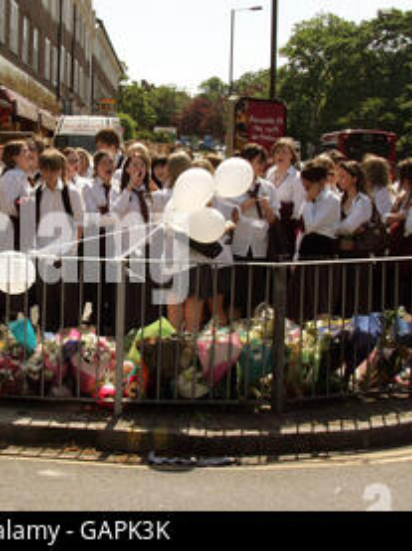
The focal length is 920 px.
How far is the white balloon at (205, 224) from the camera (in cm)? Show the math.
Edge pixels: (187, 224), (228, 224)
Real span ≈ 29.5 cm
Span in the image = 228 - 187 = 41 px
Distance = focal length × real span / span in the image = 920 × 29.5 / 41 = 662.0 cm
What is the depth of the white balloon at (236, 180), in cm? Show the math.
Edge pixels: (233, 157), (233, 198)
Real span ≈ 30.8 cm
Span in the image = 198 - 157 = 41 px
Distance = focal length × real span / span in the image = 920 × 30.8 / 41 = 691.1 cm
